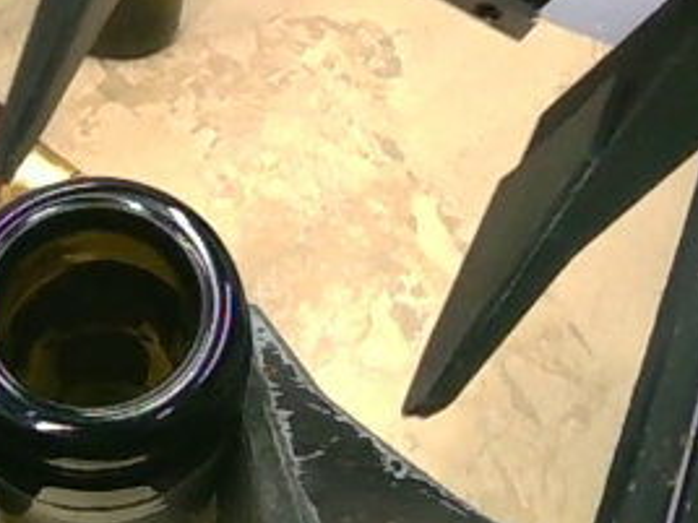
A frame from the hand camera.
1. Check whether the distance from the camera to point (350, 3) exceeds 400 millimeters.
Yep
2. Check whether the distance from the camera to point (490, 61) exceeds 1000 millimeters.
Nope
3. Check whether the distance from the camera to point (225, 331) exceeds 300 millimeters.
Nope
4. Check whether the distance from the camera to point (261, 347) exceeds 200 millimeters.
Nope
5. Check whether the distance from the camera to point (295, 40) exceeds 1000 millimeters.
Nope
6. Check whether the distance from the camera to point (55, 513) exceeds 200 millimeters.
Nope
